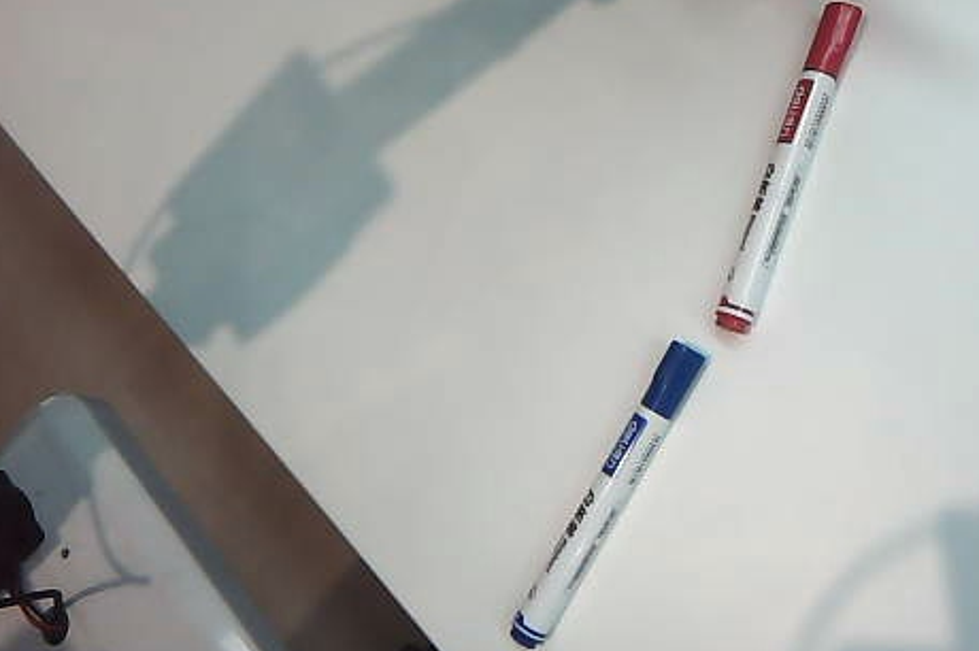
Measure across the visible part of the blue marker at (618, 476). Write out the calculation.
True size ≈ 14.4 cm
Opposite edges: (524, 643), (692, 347)
Apparent size = √((692 - 524)² + (643 - 347)²) = 340 px
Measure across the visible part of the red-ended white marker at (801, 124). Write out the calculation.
True size ≈ 14.4 cm
Opposite edges: (732, 328), (844, 2)
Apparent size = √((844 - 732)² + (328 - 2)²) = 345 px
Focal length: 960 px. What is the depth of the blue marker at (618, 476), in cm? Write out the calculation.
Depth = focal length · true size / apparent size = 960 · 14.4 / 340 = 40.7 cm
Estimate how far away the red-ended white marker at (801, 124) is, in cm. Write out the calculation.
Depth = focal length · true size / apparent size = 960 · 14.4 / 345 = 40.1 cm
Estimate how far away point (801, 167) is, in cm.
40.6
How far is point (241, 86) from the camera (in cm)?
52.8
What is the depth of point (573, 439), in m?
0.429
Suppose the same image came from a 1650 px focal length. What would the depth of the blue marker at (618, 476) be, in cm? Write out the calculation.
Depth = focal length · true size / apparent size = 1650 · 14.4 / 340 = 69.9 cm
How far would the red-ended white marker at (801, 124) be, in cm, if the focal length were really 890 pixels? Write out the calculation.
Depth = focal length · true size / apparent size = 890 · 14.4 / 345 = 37.1 cm
